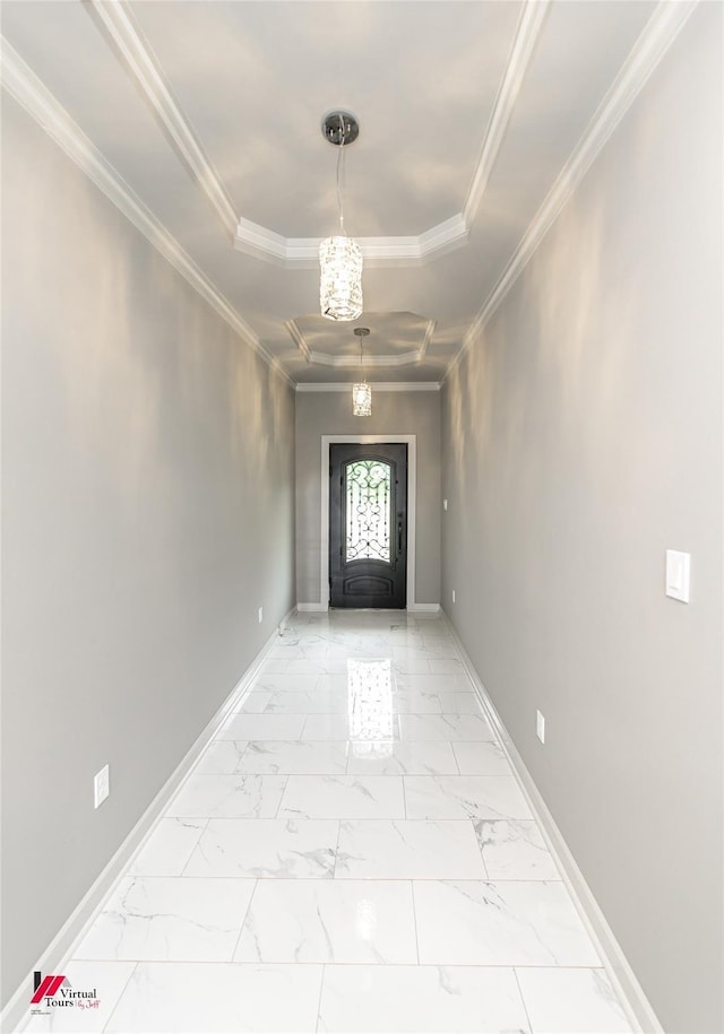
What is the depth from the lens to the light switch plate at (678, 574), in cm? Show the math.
Opposite edges: (677, 551), (677, 601)
True size across the view ≈ 12.0 cm
Apparent size = 601 - 551 = 50 px
Focal length ≈ 570 px
Depth = focal length · true size / apparent size = 570 · 12.0 / 50 = 136.8 cm
